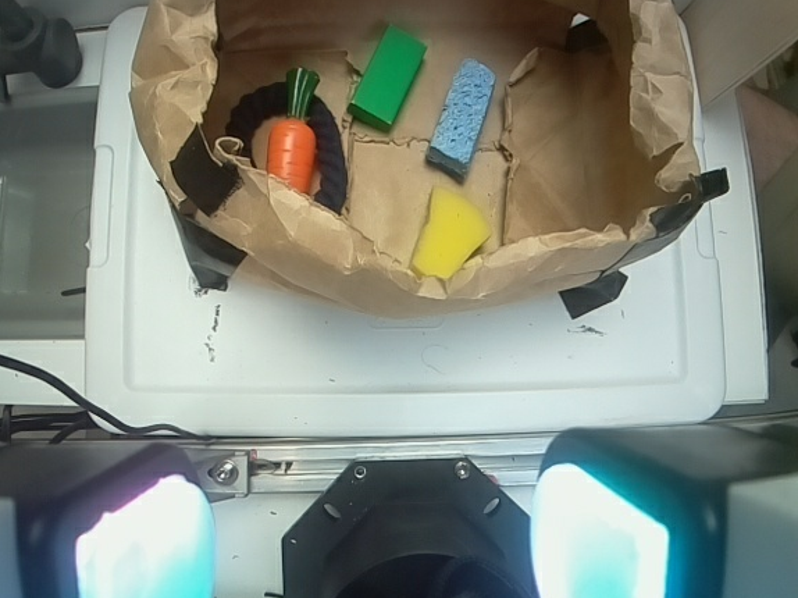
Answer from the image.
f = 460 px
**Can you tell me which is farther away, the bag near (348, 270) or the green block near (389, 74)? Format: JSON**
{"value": "green block"}

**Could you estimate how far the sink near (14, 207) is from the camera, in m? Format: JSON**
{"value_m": 0.372}

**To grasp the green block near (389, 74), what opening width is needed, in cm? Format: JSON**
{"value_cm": 3.0}

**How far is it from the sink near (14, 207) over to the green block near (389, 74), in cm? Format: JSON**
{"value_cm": 32.9}

